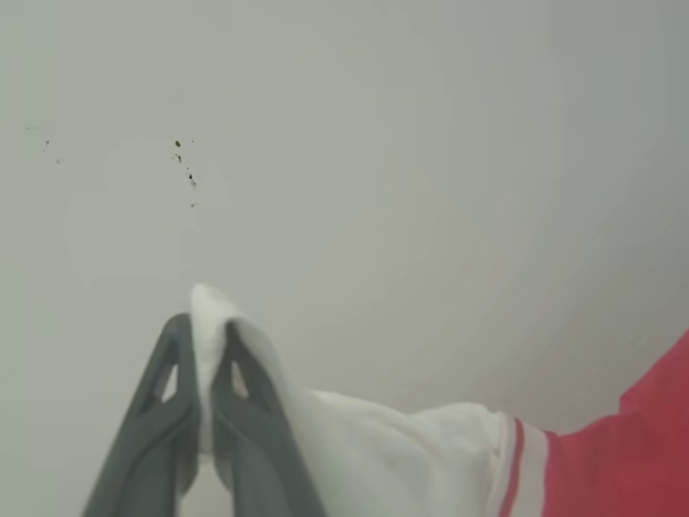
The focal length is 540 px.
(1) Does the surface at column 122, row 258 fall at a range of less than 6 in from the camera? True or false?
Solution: False
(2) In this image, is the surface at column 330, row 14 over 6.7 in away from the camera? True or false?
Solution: True
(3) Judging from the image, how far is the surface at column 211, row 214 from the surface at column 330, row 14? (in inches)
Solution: About 6.4 in.
